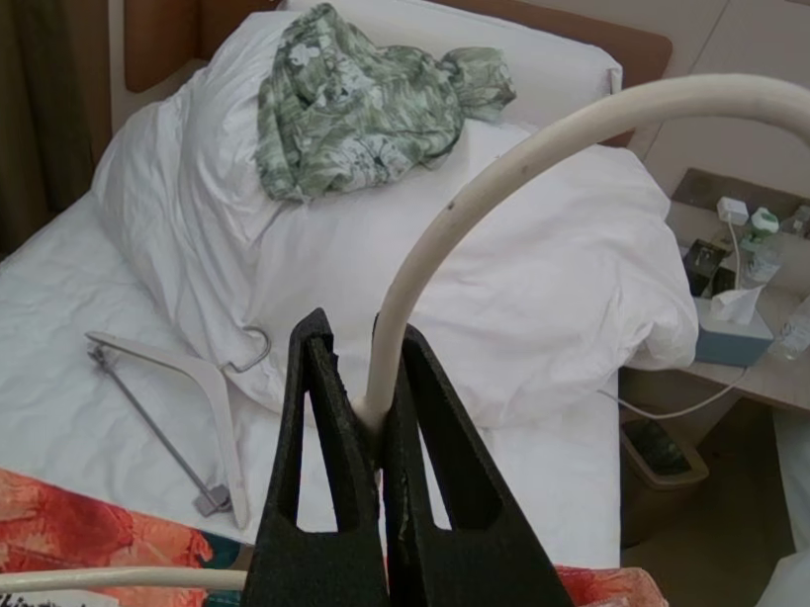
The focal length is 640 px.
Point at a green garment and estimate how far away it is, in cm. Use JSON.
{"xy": [364, 107], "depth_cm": 95.6}
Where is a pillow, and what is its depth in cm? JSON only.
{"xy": [567, 72], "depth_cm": 125.4}
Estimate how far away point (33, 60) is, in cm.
179.9
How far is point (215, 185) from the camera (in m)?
0.998
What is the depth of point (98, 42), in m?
1.802
